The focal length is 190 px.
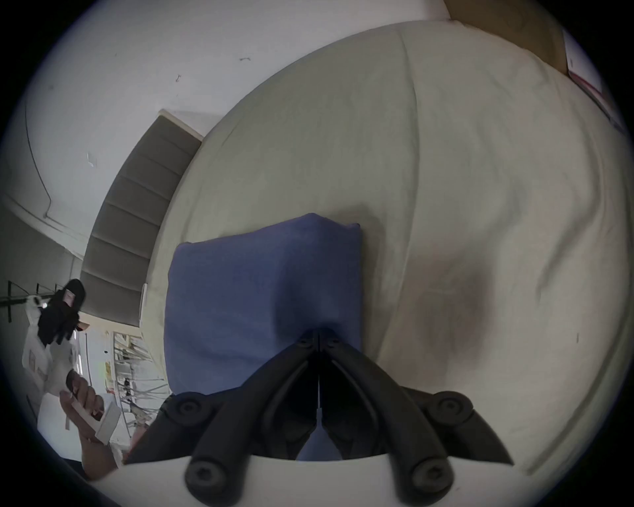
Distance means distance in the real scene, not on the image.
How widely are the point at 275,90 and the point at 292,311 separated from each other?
1.916 feet

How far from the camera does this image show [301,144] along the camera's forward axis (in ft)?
0.636

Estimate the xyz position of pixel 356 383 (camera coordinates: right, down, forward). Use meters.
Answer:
(0.015, 0.050, 0.060)

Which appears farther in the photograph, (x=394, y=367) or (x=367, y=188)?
(x=367, y=188)

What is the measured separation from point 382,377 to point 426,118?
19.0cm

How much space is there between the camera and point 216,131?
671 mm

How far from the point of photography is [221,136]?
1.709ft

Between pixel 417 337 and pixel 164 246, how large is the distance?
0.673 metres

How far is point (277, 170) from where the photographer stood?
0.660 feet

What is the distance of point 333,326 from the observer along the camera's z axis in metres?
0.102

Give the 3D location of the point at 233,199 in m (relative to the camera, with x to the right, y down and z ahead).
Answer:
(-0.117, -0.077, 0.241)

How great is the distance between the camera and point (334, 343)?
0.085 m

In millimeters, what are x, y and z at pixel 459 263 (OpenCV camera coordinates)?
(77, 5, 82)

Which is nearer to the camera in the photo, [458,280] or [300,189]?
[458,280]

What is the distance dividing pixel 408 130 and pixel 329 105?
0.444ft

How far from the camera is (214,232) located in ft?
0.803

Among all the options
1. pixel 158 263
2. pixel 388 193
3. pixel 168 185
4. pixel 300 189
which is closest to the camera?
pixel 388 193

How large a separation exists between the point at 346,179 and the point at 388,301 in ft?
0.320

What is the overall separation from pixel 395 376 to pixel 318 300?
0.204 feet

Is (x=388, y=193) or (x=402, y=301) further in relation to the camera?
(x=388, y=193)

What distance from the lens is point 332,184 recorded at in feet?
0.486

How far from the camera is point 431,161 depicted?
0.106m

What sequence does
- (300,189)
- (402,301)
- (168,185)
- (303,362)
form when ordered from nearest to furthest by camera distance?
(303,362)
(402,301)
(300,189)
(168,185)
